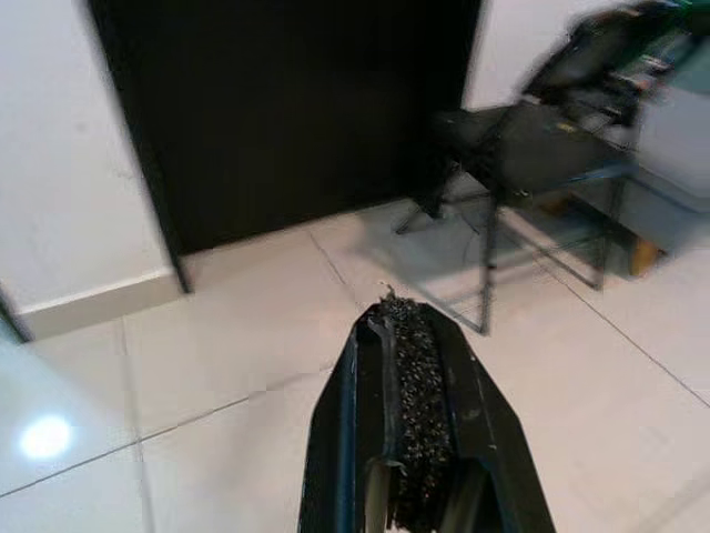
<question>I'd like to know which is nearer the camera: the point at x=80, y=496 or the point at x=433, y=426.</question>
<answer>point at x=433, y=426</answer>
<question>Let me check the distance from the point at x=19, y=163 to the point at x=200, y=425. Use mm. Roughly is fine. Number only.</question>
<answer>616</answer>
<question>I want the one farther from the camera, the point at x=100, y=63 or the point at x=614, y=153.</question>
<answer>point at x=614, y=153</answer>
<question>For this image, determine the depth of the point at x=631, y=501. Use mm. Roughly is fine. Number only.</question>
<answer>842</answer>
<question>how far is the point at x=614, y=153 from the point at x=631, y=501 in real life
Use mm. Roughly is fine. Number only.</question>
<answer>720</answer>
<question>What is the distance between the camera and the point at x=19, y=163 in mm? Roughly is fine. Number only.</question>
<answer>847</answer>
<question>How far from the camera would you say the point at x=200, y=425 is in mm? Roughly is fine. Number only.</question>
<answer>944</answer>
